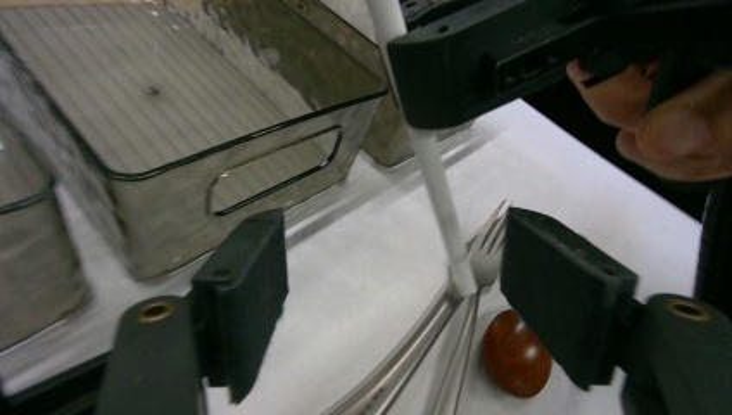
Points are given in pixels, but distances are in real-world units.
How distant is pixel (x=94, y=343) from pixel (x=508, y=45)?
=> approx. 18.9 cm
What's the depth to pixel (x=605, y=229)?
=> approx. 34.6 cm
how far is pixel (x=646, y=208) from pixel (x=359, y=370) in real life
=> approx. 37.6 cm
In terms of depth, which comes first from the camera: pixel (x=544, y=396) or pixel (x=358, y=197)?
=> pixel (x=544, y=396)
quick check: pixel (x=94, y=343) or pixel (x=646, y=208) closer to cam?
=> pixel (x=94, y=343)
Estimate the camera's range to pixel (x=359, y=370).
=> approx. 18.8 cm
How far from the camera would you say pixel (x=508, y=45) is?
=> approx. 8.1 cm
